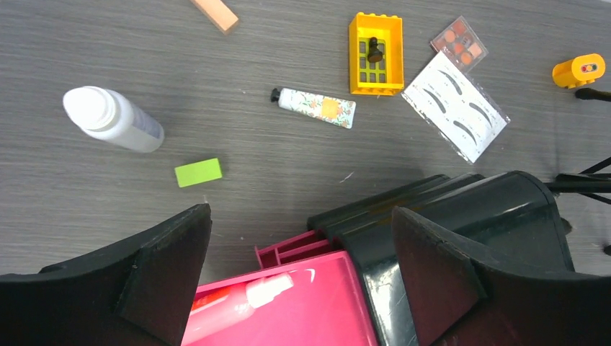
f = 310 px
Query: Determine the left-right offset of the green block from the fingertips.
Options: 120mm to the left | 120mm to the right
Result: 120mm to the left
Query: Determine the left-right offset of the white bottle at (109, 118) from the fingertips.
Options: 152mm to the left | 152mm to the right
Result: 152mm to the left
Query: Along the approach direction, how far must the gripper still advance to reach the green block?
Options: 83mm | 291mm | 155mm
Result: 155mm
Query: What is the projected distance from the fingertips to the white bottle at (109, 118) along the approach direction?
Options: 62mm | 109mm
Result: 109mm
